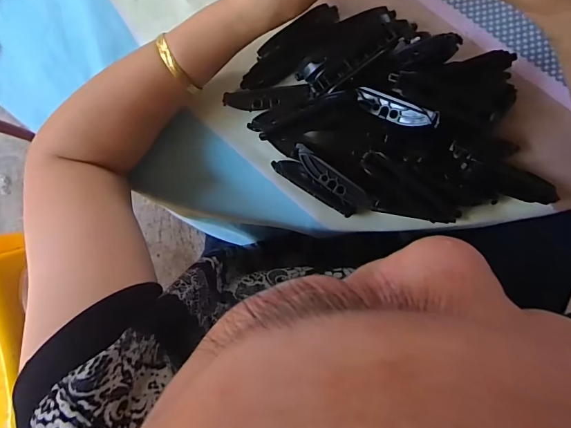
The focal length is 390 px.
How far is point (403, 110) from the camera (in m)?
0.30
